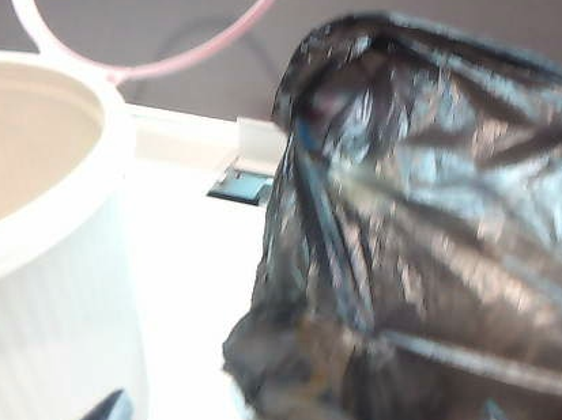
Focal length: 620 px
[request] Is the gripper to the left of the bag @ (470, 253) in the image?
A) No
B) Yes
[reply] B
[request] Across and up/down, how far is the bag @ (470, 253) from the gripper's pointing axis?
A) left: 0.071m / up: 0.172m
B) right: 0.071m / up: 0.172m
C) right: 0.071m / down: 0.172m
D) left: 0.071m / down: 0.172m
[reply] C
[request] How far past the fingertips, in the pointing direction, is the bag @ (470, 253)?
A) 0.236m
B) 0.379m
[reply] A
